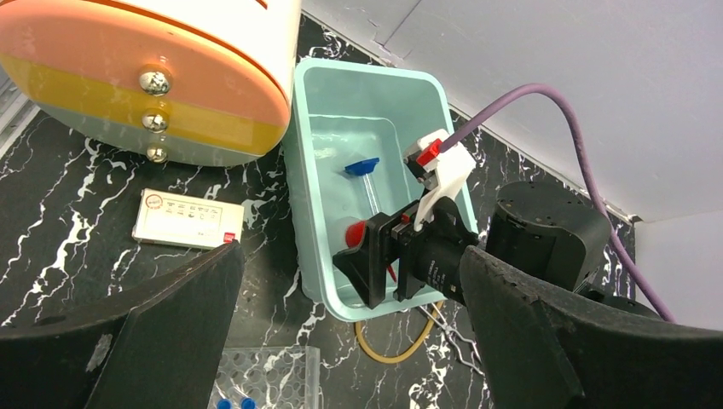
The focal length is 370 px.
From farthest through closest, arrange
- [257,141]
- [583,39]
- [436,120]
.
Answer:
[583,39]
[436,120]
[257,141]

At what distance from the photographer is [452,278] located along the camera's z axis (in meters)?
0.304

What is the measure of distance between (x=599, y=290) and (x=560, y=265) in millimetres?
73

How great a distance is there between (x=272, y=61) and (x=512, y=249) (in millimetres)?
231

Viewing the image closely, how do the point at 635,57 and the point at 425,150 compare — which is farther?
the point at 635,57

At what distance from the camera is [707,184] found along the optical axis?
73.8cm

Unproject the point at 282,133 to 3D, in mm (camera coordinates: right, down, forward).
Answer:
(-72, -75, 368)

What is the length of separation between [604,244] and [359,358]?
0.359 metres

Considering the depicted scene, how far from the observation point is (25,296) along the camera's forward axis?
367 millimetres

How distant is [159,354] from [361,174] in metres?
0.473

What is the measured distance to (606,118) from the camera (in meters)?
0.666

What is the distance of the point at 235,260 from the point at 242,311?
341mm

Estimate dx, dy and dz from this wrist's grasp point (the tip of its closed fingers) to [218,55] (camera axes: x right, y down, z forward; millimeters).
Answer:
(-95, -126, 112)

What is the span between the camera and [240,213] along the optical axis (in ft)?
1.470

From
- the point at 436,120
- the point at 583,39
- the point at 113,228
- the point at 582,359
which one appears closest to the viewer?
the point at 582,359

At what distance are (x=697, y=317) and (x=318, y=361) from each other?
793 millimetres

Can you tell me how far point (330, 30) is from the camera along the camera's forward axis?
62.6 centimetres

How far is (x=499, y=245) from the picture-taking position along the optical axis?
0.259 m

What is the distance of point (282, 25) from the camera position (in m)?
0.317

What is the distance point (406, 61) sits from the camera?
2.205 feet

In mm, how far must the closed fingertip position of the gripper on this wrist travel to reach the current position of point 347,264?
229

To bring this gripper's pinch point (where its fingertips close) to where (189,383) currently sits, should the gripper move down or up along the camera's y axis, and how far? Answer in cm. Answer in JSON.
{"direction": "down", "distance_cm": 3.2}

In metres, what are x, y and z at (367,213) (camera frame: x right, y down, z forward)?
(0.018, 0.008, 0.559)

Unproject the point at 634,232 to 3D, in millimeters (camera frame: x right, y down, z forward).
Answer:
(685, 59, 891)

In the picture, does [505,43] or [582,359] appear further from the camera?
[505,43]

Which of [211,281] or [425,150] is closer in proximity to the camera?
[211,281]

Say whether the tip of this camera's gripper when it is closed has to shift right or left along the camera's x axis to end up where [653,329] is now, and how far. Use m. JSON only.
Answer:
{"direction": "right", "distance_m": 0.056}
